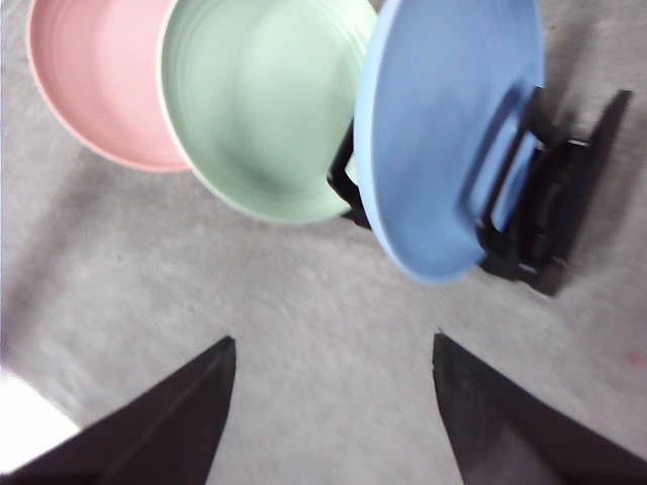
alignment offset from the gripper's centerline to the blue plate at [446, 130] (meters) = right 0.076, up 0.031
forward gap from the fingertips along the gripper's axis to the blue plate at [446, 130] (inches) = 8.1
